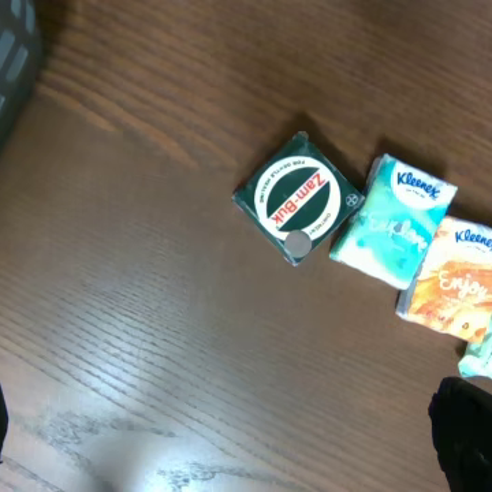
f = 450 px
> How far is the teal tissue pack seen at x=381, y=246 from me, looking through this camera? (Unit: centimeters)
Estimated at 28.0 centimeters.
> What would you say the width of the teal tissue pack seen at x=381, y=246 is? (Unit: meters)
Looks like 0.048 meters.
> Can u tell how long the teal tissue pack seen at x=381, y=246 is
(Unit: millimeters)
Estimated 73 millimeters.
